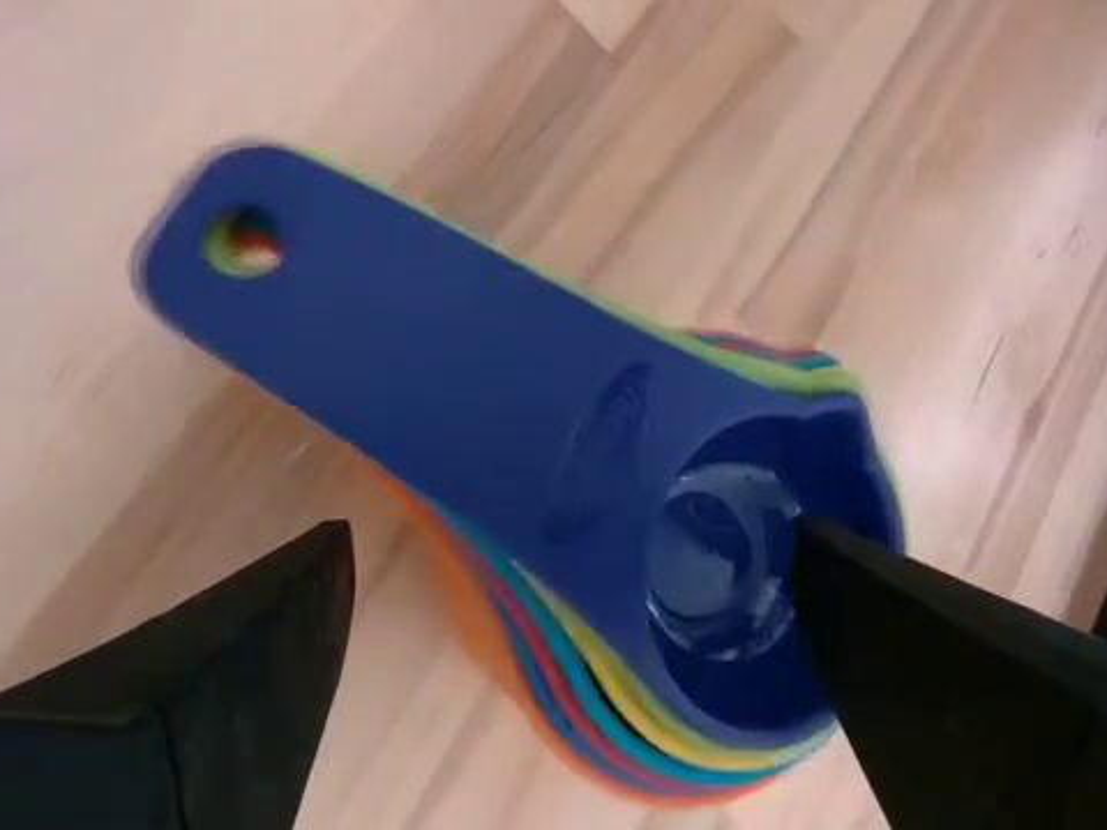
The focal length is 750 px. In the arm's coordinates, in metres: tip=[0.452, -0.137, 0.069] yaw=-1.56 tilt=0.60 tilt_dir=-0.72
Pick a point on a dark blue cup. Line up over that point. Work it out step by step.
Dark blue cup: at (540, 439)
Spot straight below the gripper: (582, 547)
Offset right in the picture: about -0.009 m
Offset up in the picture: about 0.016 m
Picture right, in the arm's axes = (cos(yaw), sin(yaw)) = (cos(-1.56), sin(-1.56)) = (0.011, -1.000)
Picture up, in the arm's axes = (-sin(yaw), cos(yaw)) = (1.000, 0.011)
Move = offset right * picture right + offset up * picture up = -0.009 * (0.011, -1.000) + 0.016 * (1.000, 0.011) = (0.016, 0.009) m
New position = tip + move = (0.452, -0.137) + (0.016, 0.009) = (0.468, -0.128) m
Length of the move = sqrt(0.016^2 + 0.009^2) = 0.018 m
Lined up before the move (within 0.02 m)? 0.018 < 0.02, so yes
